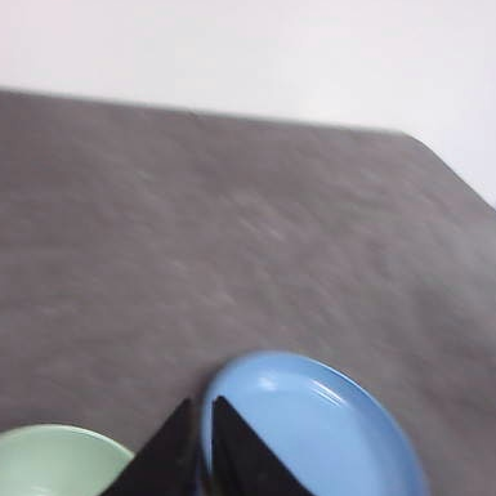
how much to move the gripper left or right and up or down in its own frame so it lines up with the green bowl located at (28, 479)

It's 116 millimetres left and 187 millimetres down.

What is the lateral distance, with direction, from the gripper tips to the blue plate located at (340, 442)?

118 millimetres right.

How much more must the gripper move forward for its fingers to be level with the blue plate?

Roughly 329 millimetres.

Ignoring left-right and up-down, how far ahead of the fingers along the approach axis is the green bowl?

That'd be 206 millimetres.

